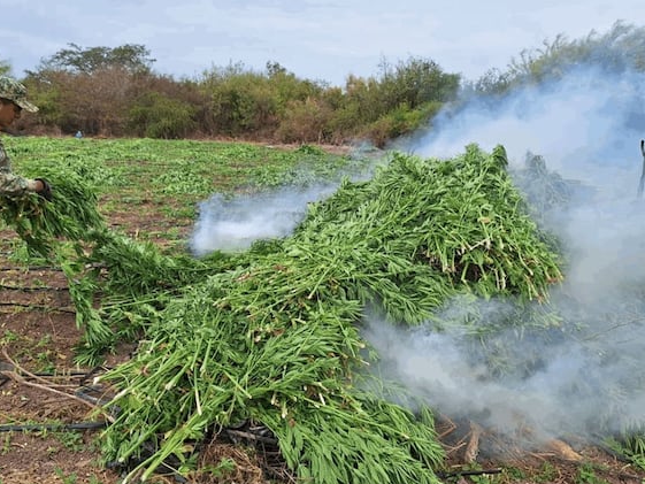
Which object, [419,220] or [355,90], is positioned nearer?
[419,220]

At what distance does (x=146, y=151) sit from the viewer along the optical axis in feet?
59.4

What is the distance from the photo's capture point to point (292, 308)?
3.57 m

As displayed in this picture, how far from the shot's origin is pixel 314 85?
97.4 feet

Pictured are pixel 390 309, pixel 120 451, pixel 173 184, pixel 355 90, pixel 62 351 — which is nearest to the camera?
pixel 120 451

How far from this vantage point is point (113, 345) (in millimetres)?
4376

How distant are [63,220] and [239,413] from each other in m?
2.18

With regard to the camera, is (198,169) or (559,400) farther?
(198,169)

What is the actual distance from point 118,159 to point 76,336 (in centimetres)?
1195

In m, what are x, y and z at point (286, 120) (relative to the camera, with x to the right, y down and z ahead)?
(-1.59, -5.40, 26.92)

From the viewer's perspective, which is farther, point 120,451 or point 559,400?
point 559,400

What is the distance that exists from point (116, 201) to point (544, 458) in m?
8.48

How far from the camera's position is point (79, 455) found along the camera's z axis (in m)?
3.26

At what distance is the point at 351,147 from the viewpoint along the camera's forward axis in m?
22.3

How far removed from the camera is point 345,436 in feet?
9.96

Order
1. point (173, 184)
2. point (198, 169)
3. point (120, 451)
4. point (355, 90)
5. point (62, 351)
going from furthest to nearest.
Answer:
1. point (355, 90)
2. point (198, 169)
3. point (173, 184)
4. point (62, 351)
5. point (120, 451)

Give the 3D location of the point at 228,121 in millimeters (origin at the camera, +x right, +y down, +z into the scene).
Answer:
(-4479, -5718, 28708)

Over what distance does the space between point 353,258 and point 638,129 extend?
4961mm

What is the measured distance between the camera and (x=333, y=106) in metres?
26.5

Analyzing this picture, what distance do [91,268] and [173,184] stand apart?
295 inches

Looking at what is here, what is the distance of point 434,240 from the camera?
13.5 feet

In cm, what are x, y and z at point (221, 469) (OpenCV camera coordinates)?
(-52, 116, 304)

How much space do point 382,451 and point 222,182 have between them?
424 inches
